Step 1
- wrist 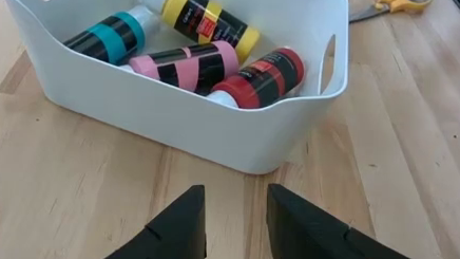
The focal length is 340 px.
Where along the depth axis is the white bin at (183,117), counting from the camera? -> 195 millimetres.
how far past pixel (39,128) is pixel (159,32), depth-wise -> 62 millimetres.
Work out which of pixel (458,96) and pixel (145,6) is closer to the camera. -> Pixel (145,6).
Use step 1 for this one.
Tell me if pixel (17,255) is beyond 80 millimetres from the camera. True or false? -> True.
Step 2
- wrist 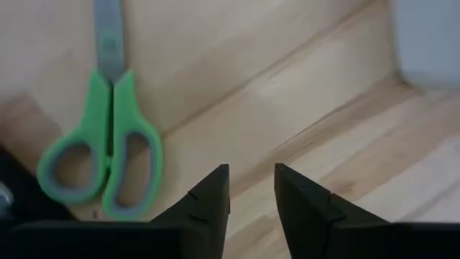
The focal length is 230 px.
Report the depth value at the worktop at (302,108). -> 175 millimetres.
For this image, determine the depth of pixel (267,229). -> 192 millimetres.
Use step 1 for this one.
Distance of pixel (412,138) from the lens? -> 289 millimetres.
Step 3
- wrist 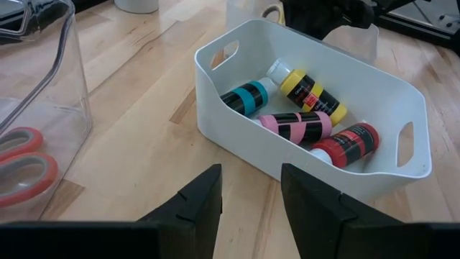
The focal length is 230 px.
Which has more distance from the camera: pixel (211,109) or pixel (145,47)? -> Pixel (145,47).
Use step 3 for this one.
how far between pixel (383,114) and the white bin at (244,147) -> 158 millimetres.
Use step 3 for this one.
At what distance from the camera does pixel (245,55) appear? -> 271 millimetres.
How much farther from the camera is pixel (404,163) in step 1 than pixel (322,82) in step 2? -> 94 millimetres.
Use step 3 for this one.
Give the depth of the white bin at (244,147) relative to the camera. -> 211 millimetres.
